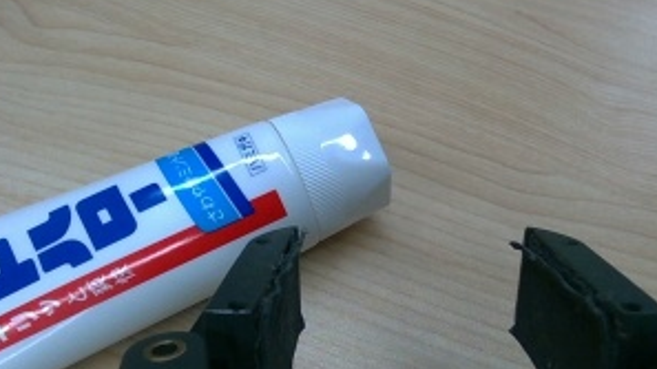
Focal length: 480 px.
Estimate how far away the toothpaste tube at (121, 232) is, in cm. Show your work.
Real size ≈ 4.0 cm
Opposite edges: (102, 180), (154, 323)
Size in the image = sqrt((154 - 102)^2 + (323 - 180)^2) = 152 px
Distance from the camera = focal length * real size / size in the image = 480 * 4.0 / 152 = 12.6 cm
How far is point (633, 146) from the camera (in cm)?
19.0
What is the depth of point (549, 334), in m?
0.089
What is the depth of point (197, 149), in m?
0.129
